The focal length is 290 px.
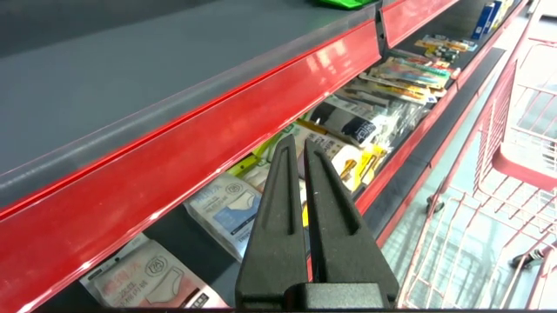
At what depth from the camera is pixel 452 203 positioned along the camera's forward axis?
123.5 centimetres

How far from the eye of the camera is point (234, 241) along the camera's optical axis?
52.2 cm

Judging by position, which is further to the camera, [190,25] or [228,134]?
[190,25]

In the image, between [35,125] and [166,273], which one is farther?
[166,273]

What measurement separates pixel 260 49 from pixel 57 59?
0.469ft

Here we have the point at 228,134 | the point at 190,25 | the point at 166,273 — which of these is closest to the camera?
the point at 228,134

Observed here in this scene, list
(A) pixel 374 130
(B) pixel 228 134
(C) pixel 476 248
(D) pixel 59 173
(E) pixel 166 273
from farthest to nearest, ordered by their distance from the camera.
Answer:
1. (C) pixel 476 248
2. (A) pixel 374 130
3. (E) pixel 166 273
4. (B) pixel 228 134
5. (D) pixel 59 173

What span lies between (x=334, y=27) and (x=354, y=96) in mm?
656

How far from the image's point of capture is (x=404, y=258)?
105.4cm

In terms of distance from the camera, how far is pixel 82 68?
7.55 inches

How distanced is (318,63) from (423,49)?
1199 mm

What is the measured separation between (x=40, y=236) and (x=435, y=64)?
1279 mm

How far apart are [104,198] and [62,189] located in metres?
0.02

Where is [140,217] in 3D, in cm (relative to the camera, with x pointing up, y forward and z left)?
(-2.8, 14.5, 6.9)

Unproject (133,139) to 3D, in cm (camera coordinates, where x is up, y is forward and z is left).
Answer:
(1.1, 13.8, 7.0)

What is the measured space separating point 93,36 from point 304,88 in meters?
0.18

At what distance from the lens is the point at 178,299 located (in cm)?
45.7

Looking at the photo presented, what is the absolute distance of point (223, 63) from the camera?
0.631 feet

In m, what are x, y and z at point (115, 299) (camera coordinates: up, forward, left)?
(-0.220, 0.458, 0.260)

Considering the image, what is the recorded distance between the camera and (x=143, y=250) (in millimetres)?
529

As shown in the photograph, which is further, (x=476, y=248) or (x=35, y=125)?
(x=476, y=248)

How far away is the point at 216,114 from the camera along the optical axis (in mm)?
168

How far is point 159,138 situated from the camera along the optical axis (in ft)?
0.48
